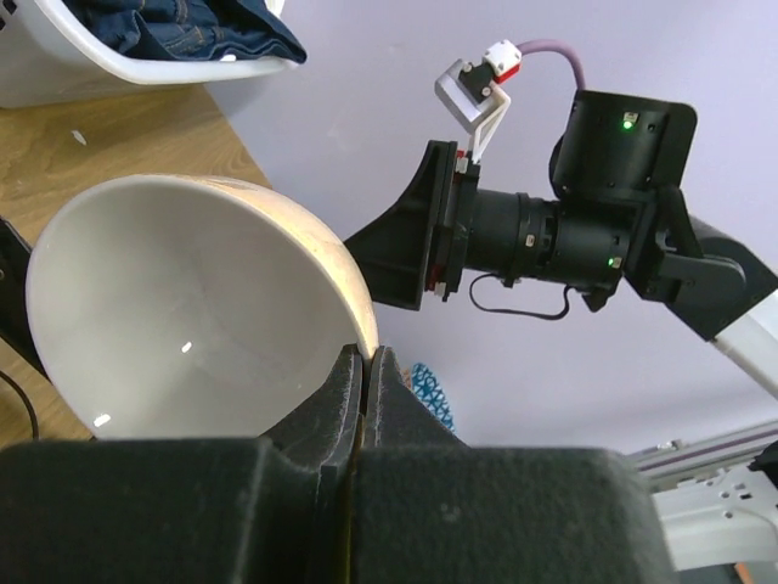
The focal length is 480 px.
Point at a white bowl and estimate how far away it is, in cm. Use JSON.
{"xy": [196, 304], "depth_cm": 17.5}
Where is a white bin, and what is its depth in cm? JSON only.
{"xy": [52, 61], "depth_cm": 23.8}
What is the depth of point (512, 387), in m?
0.753
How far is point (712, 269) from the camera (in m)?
0.283
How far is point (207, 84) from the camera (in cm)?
55.3
